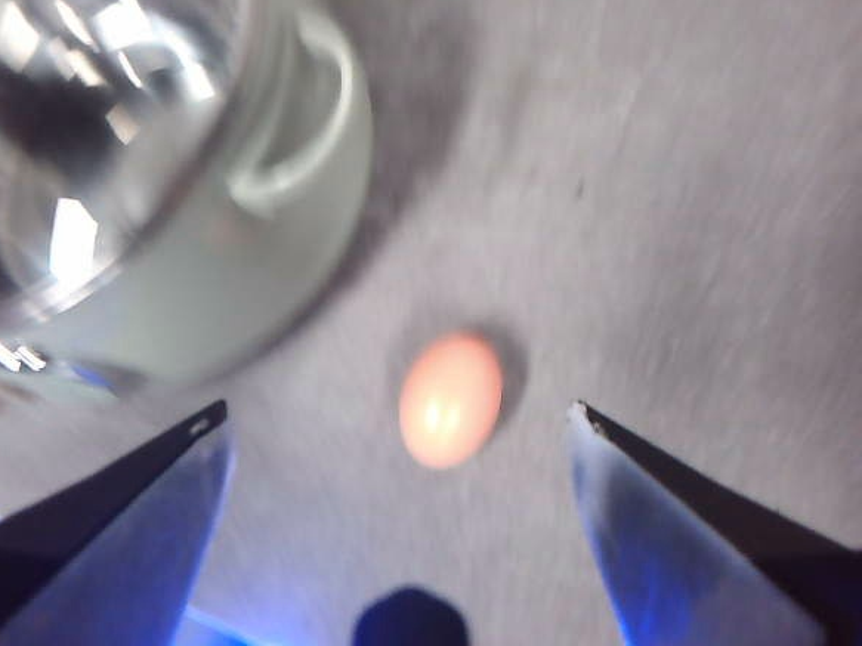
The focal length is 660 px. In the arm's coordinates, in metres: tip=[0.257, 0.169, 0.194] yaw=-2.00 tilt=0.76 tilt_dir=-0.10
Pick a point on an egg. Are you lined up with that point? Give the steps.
Egg: at (450, 399)
Spot straight below the gripper: (514, 478)
Gap right in the picture ≈ -0.020 m
Gap up in the picture ≈ 0.030 m
Picture right, in the arm's axes = (cos(yaw), sin(yaw)) = (cos(-2.00), sin(-2.00)) = (-0.416, -0.909)
Picture up, in the arm's axes = (-sin(yaw), cos(yaw)) = (0.909, -0.416)
Move = gap right * picture right + gap up * picture up = -0.020 * (-0.416, -0.909) + 0.030 * (0.909, -0.416) = (0.036, 0.006) m
Target = tip + move = (0.257, 0.169) + (0.036, 0.006) = (0.293, 0.175) m
Length of the move = sqrt(0.036^2 + 0.006^2) = 0.036 m
Lined up (within 0.02 m)? 0.036 >= 0.02, so no
